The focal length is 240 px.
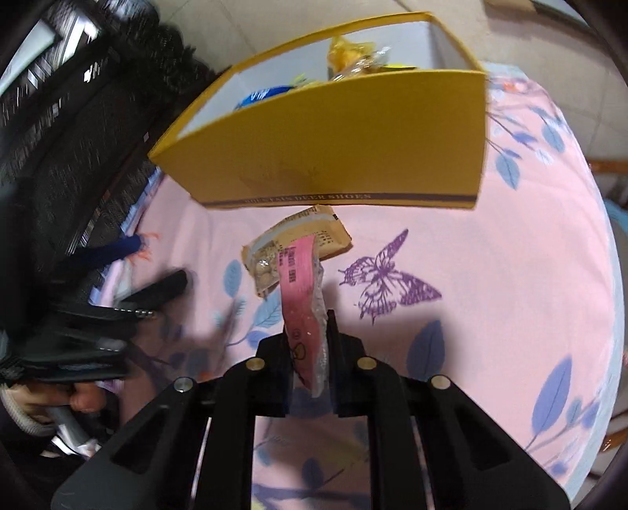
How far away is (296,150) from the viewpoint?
0.17 meters

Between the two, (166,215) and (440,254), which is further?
(166,215)

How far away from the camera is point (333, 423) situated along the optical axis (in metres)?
0.14

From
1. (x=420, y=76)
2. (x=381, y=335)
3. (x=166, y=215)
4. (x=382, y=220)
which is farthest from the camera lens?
(x=166, y=215)

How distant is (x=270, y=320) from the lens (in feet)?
0.67

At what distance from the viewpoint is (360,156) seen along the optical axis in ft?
0.51

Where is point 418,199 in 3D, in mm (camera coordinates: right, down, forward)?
(88, -47, 180)

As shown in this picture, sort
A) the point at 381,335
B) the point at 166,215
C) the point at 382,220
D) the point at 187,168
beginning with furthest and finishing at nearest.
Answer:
1. the point at 166,215
2. the point at 187,168
3. the point at 382,220
4. the point at 381,335

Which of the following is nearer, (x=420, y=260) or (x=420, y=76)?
(x=420, y=76)

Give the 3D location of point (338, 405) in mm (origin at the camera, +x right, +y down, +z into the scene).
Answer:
(8, 45, 63)

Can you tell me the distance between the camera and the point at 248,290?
0.753 feet

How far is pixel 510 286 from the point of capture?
0.430 feet

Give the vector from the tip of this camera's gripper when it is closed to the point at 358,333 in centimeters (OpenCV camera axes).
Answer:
(3.3, 2.0, 4.1)

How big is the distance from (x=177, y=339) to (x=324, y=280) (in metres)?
0.19

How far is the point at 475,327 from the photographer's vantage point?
134mm

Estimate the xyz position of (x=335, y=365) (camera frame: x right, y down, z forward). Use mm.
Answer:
(8, 37, 76)

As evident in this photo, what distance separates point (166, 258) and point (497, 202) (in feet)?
1.38

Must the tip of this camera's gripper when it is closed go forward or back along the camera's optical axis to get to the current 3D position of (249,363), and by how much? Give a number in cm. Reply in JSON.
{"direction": "back", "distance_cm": 5.3}

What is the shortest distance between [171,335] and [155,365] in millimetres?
55

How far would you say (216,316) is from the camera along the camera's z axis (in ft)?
0.76

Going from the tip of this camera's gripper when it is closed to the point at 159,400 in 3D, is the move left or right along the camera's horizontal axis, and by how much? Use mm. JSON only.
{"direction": "left", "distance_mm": 47}

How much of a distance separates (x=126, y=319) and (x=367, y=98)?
172 millimetres

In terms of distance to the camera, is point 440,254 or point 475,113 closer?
point 475,113

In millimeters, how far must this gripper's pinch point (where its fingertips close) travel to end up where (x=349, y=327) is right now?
55

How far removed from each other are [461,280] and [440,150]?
9.2 cm

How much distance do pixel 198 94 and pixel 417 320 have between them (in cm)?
60.0

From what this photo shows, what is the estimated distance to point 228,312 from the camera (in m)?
0.23
